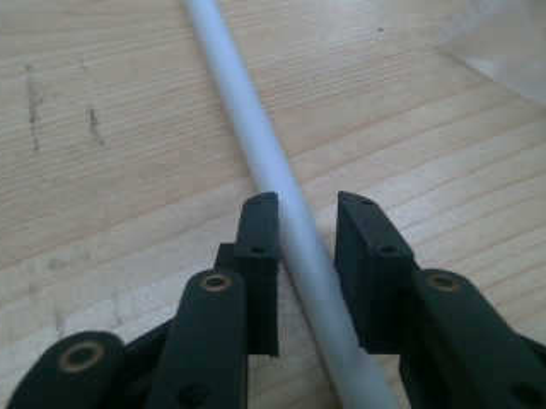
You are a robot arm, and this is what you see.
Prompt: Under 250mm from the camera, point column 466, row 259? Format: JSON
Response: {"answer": true}

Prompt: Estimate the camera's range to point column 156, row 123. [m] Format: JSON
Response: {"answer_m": 0.137}

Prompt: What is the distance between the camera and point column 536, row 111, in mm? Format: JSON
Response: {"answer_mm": 140}

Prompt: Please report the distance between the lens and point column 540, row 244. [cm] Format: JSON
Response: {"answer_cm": 11.9}

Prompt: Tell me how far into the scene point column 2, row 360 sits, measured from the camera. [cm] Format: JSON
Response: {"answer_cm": 10.5}

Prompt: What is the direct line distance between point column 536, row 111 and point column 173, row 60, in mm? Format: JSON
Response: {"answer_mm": 142}

